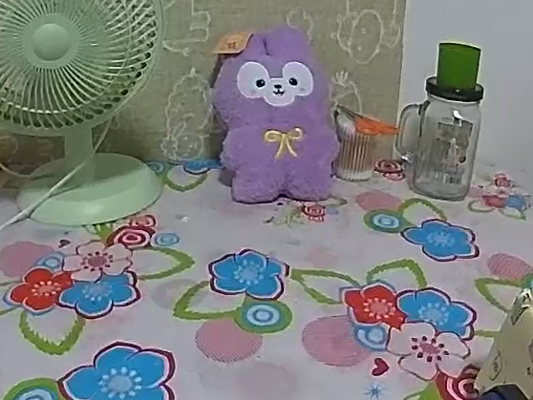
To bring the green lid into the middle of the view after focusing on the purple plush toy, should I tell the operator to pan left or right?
right
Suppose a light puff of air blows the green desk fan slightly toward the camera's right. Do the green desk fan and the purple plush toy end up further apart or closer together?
closer together
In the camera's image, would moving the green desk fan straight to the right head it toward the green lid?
yes
